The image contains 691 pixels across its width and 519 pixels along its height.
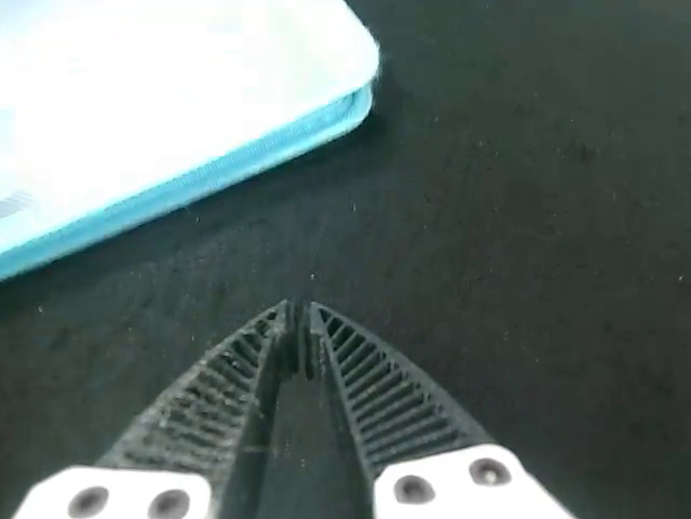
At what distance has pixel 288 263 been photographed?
0.673 ft

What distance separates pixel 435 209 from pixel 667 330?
0.349 feet

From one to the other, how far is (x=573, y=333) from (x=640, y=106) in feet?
0.471

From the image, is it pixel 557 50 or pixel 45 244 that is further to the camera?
pixel 557 50

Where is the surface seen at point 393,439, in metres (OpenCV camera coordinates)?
(0.010, 0.034, 0.090)

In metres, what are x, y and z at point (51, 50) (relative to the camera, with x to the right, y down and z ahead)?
(-0.147, -0.104, 0.250)

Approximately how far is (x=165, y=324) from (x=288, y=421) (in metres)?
0.061

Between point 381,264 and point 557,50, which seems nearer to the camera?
point 381,264

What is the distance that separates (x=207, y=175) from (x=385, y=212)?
8.0 cm

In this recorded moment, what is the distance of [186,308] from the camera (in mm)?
194

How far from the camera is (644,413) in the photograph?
184 millimetres

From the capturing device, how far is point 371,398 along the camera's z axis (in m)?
0.100

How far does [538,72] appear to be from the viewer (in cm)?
26.8

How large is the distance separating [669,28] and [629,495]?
270mm

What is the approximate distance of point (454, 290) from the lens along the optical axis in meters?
0.203

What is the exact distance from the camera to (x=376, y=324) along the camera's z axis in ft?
0.634

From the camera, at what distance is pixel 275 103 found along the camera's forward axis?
24.1 centimetres

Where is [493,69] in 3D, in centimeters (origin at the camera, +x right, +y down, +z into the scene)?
(8.4, -10.1, 26.7)

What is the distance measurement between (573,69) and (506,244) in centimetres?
12.6

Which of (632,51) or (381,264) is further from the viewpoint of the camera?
(632,51)

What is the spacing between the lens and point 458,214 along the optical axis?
22.1 centimetres
